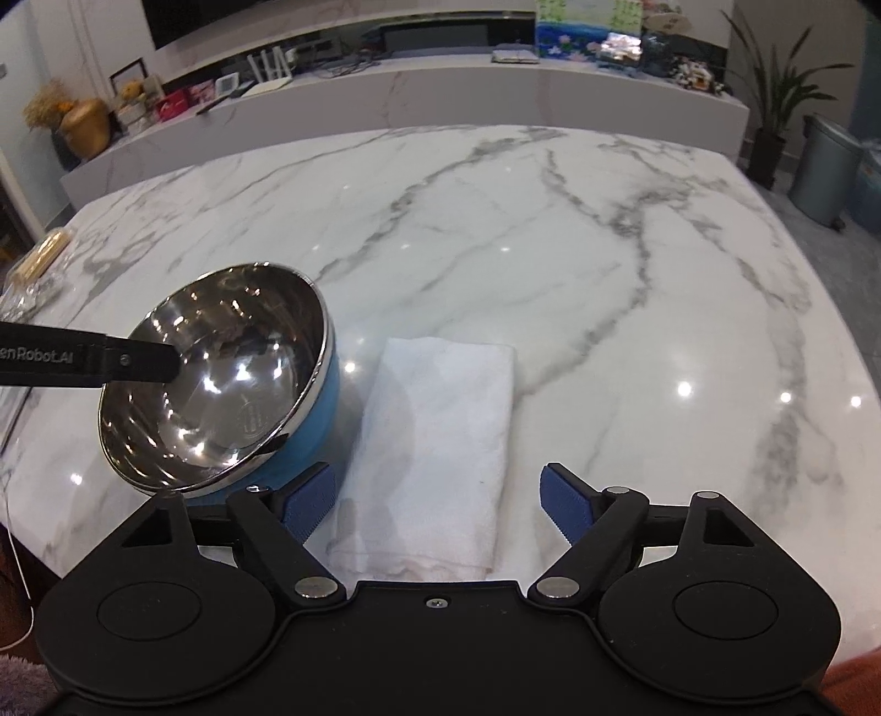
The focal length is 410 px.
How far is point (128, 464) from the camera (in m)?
0.147
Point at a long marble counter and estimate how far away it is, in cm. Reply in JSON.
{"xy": [440, 94], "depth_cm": 119.6}
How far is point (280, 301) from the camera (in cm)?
20.1
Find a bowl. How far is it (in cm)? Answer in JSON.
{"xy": [219, 381], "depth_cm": 20.3}
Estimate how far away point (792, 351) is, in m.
0.225
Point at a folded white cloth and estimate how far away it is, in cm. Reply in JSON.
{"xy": [436, 446], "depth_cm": 20.4}
